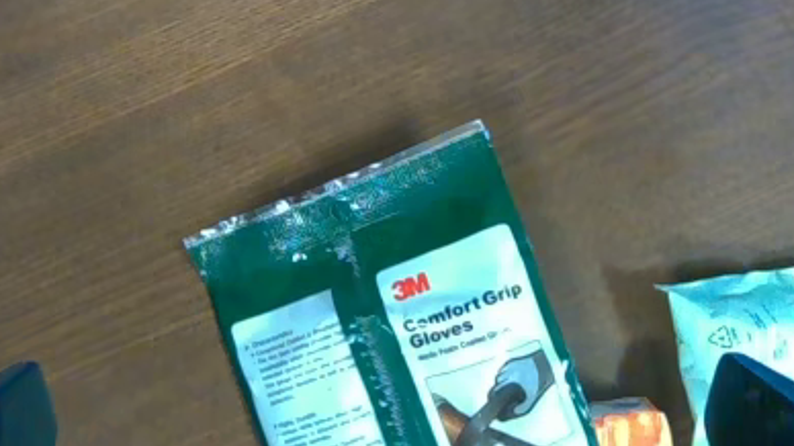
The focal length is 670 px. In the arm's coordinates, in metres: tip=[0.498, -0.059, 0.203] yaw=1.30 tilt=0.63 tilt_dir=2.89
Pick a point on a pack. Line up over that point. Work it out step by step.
Pack: at (408, 377)
Going straight down, the gripper lands at: (389, 317)
Gap right in the picture ≈ 0.008 m
Gap up in the picture ≈ -0.025 m
Picture right, in the arm's axes = (cos(yaw), sin(yaw)) = (cos(1.30), sin(1.30)) = (0.267, 0.964)
Picture up, in the arm's axes = (-sin(yaw), cos(yaw)) = (-0.964, 0.267)
Move = gap right · picture right + gap up · picture up = 0.008 · (0.267, 0.964) + (-0.025) · (-0.964, 0.267) = (0.026, 0.001) m
Goal = tip + move = (0.498, -0.059) + (0.026, 0.001) = (0.524, -0.058) m
Length of the move = √(0.026² + 0.001²) = 0.026 m
Lined up before moving (within 0.02 m)? 0.026 ≥ 0.02, so no
